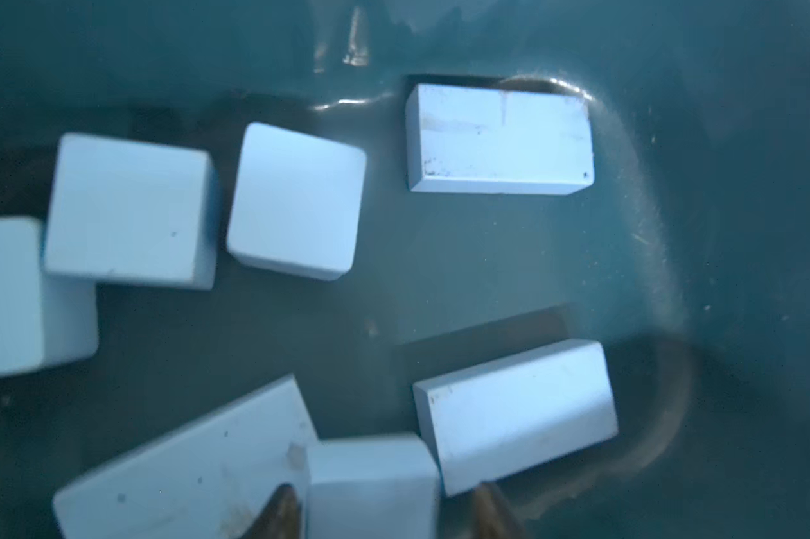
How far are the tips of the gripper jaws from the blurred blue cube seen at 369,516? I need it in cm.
0.5 cm.
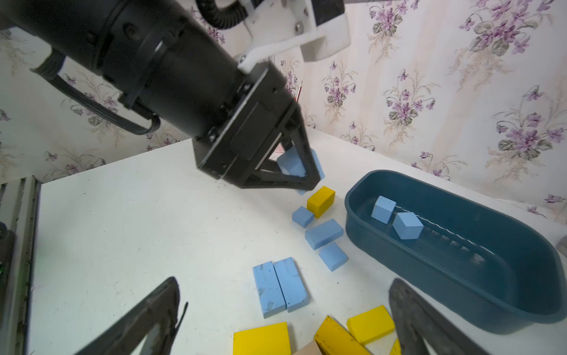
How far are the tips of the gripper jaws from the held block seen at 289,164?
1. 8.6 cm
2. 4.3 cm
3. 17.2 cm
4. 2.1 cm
1.
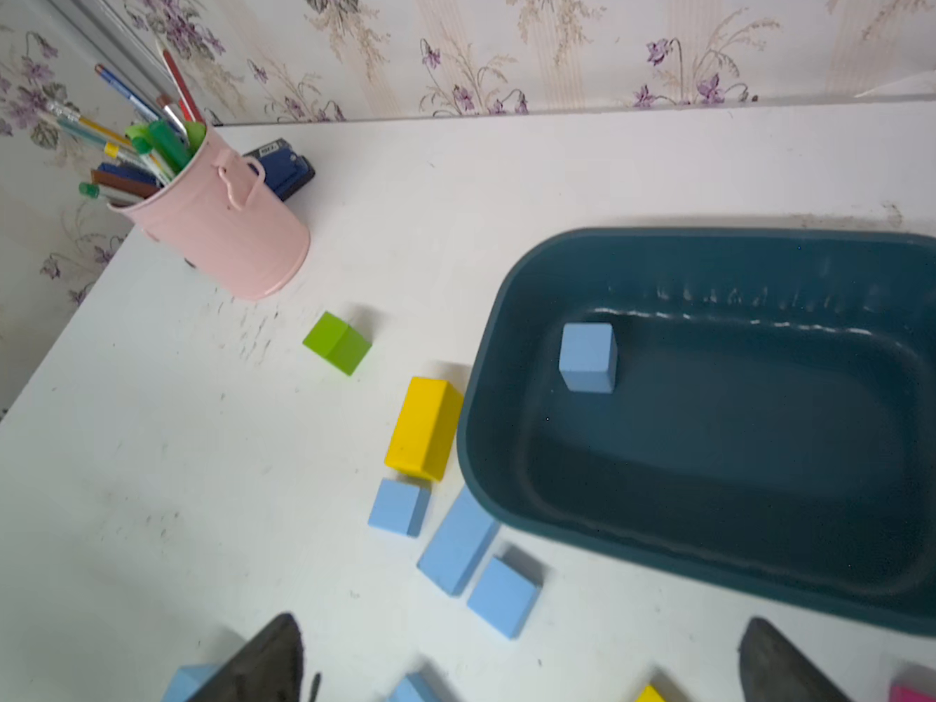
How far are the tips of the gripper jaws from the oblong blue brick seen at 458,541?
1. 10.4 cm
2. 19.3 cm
2.
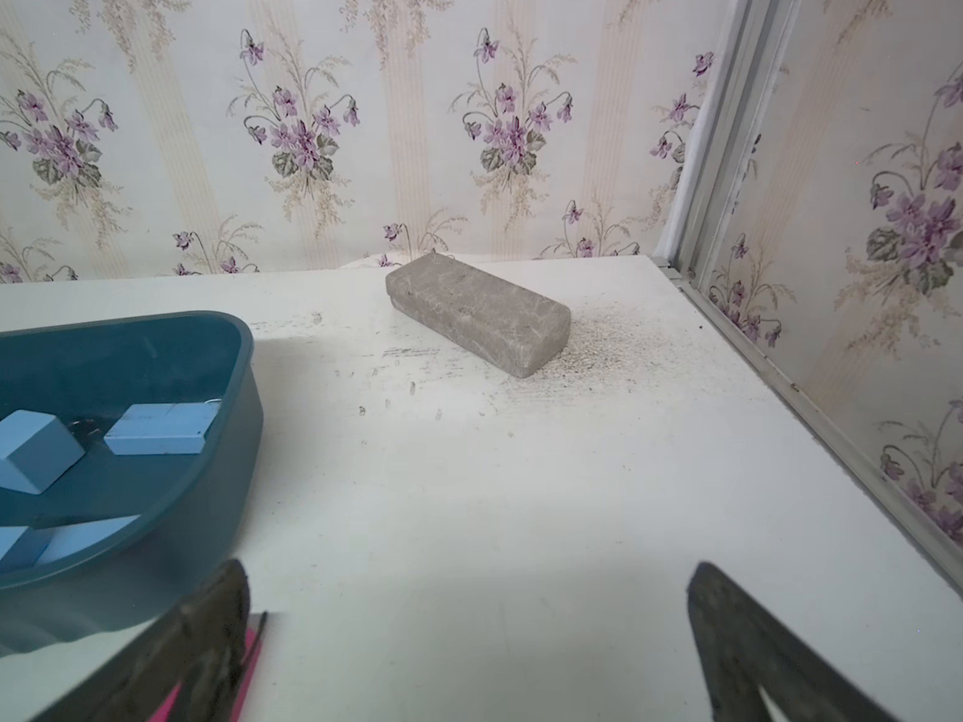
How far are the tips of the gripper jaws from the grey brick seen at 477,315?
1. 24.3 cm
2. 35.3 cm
1.
